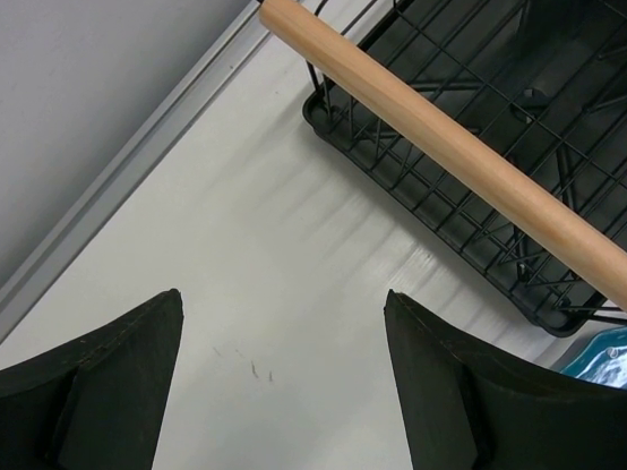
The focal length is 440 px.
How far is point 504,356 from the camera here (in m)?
0.091

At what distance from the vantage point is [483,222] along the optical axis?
1.285 feet

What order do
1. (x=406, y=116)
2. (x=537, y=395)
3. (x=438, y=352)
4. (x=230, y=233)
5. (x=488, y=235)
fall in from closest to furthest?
(x=537, y=395) → (x=438, y=352) → (x=406, y=116) → (x=488, y=235) → (x=230, y=233)

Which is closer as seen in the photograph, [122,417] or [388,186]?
[122,417]

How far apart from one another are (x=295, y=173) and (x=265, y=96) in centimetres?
8.8

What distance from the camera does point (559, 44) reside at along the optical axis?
0.416 metres

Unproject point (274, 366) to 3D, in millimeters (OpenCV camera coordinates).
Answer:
(-37, 124, 414)

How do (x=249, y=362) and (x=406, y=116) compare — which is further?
(x=249, y=362)

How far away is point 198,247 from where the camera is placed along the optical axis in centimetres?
43.9

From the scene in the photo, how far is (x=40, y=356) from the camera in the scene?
8.9 cm

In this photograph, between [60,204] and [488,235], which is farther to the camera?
[60,204]

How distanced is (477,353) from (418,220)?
0.339 metres

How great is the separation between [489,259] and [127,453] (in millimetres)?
347

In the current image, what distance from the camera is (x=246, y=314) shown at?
0.424 meters

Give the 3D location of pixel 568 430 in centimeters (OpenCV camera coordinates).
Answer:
(2.9, 2.2, 4.9)

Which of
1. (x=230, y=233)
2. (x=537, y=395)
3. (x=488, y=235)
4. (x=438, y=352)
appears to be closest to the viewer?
(x=537, y=395)

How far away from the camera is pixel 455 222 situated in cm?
39.6

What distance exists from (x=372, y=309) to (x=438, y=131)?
0.795 ft

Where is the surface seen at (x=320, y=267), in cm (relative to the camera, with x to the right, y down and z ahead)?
(0.7, 3.1, 42.3)

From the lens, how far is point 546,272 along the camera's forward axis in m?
0.378

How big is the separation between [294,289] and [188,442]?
17.7cm

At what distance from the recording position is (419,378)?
0.108 metres

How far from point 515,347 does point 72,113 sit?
1.531 feet
